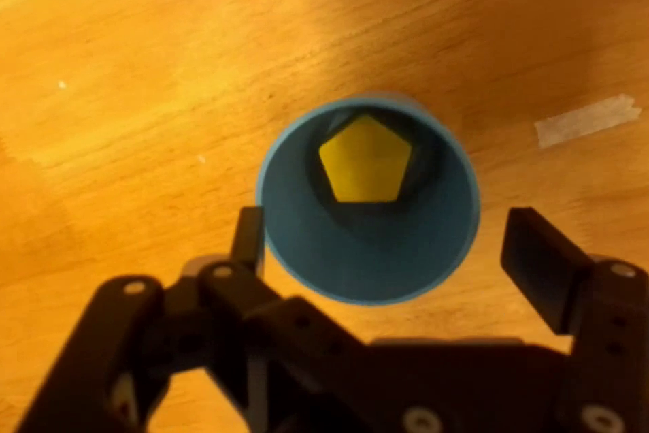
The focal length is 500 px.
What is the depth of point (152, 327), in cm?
10.3
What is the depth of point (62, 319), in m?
0.35
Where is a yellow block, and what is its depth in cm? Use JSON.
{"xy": [365, 160], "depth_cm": 22.7}
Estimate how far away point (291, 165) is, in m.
0.21
